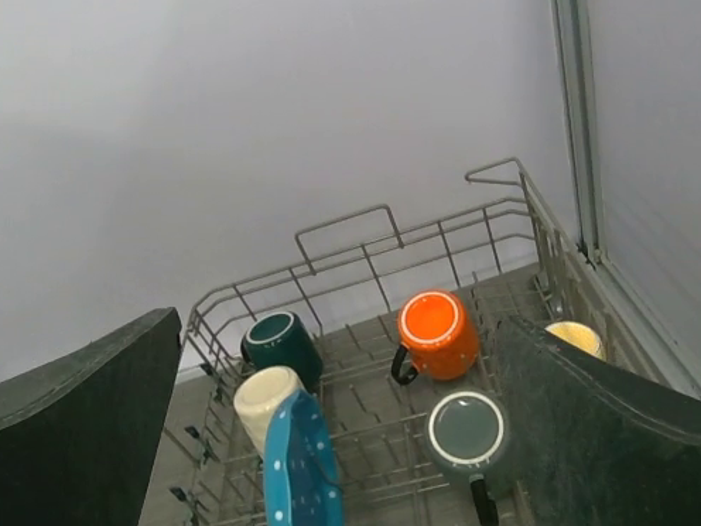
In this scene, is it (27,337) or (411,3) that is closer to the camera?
(411,3)

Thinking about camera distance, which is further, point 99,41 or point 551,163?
point 551,163

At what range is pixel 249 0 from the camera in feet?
2.042

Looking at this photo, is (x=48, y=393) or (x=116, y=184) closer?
(x=48, y=393)

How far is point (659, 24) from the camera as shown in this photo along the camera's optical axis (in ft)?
1.685

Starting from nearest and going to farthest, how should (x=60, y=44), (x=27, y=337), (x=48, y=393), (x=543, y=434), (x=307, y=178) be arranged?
(x=48, y=393) → (x=543, y=434) → (x=60, y=44) → (x=307, y=178) → (x=27, y=337)

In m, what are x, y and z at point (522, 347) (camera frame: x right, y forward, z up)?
(0.039, 0.127, -0.019)

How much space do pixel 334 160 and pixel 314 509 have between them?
0.437 m

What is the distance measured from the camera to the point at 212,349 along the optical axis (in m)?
0.808

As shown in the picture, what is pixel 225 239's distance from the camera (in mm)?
811

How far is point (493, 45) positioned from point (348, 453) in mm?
539

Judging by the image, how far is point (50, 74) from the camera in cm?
64.4

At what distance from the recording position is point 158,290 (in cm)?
85.4

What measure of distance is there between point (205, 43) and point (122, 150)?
182 mm

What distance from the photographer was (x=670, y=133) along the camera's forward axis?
557 mm

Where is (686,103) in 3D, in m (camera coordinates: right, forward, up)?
(0.314, 0.515, 0.149)

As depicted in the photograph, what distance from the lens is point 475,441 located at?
0.513 meters

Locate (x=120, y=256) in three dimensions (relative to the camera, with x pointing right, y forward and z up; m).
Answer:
(-0.339, 0.810, 0.009)

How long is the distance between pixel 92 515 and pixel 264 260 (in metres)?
0.750

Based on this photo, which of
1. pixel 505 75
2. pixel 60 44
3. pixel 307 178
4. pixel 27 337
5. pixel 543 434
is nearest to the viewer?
pixel 543 434

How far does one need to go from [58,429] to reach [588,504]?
0.088 m

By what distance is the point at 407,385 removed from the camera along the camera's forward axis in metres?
0.732

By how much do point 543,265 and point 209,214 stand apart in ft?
1.552
